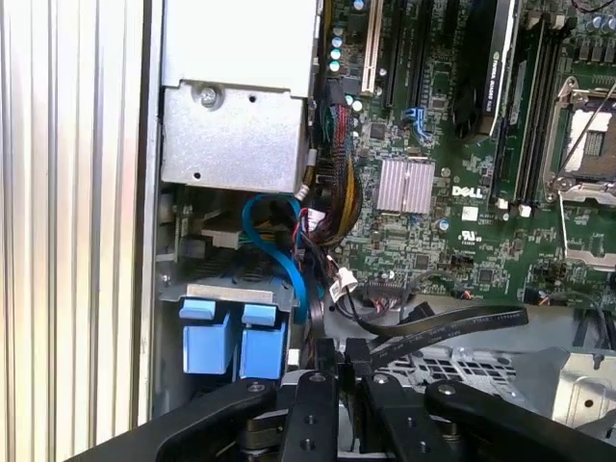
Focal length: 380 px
I need to know which of the grey metal drive cage near x=230, y=290 and pixel x=55, y=217 is farther from the camera.

pixel x=55, y=217

Tell me the distance from the viewpoint to pixel x=451, y=320. Give it in inches. Round it.

about 8 inches

Is it pixel x=142, y=23 or pixel x=161, y=269 that's closer to the camera?

pixel x=142, y=23

Pixel x=314, y=139 — depth in inches? Round it.

about 12 inches

I want to know how far pixel x=394, y=392 is from the camera. Give it in inches. Round it.

about 4 inches

How far into the scene is pixel x=285, y=107, counting from the camera in inches? Round it.

about 7 inches

Using depth, how far is pixel x=314, y=139 from the grey metal drive cage near x=230, y=290 in inches? Round it.

about 7 inches

